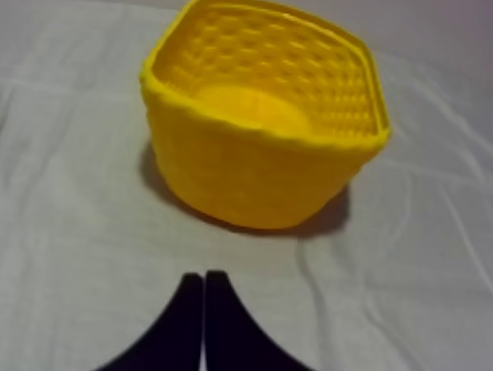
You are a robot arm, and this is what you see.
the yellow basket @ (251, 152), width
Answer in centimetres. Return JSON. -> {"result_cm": 16.3}
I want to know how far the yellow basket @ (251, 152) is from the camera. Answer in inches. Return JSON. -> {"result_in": 10.4}
